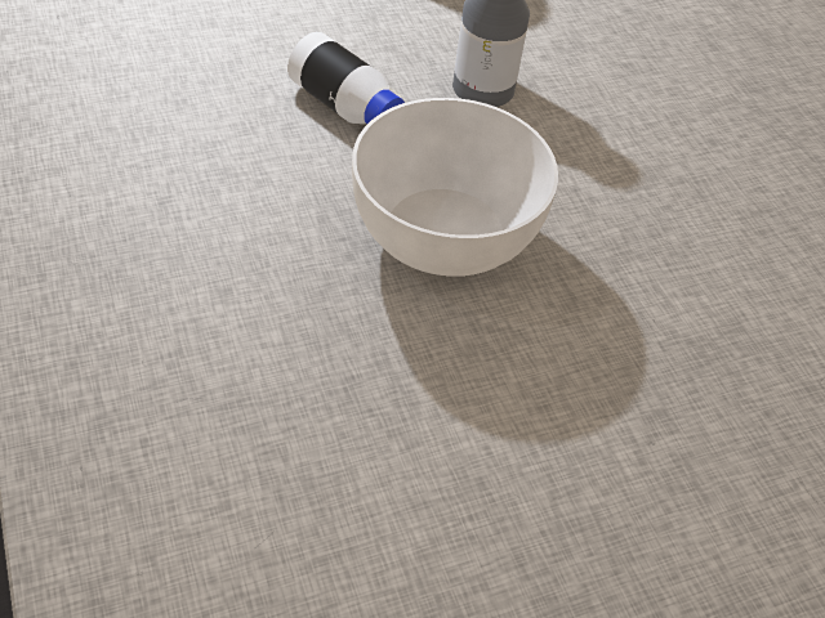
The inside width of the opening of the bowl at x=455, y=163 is 12.7cm.
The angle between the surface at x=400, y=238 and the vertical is 5°.
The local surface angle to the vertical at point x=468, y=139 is 16°.
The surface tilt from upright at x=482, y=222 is 90°.
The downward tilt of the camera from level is 50°.
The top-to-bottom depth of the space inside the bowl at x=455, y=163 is 6.0cm.
